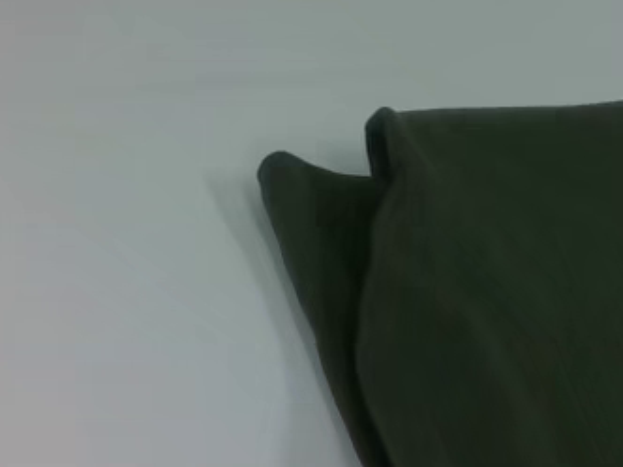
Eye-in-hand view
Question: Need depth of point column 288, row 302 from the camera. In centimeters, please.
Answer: 31.9

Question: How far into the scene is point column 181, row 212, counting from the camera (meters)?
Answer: 0.337

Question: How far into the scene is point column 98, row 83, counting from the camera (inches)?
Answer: 14.7

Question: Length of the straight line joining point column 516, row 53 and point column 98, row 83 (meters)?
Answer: 0.155

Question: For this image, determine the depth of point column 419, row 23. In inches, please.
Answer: 16.9

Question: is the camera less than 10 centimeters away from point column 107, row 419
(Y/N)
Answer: N

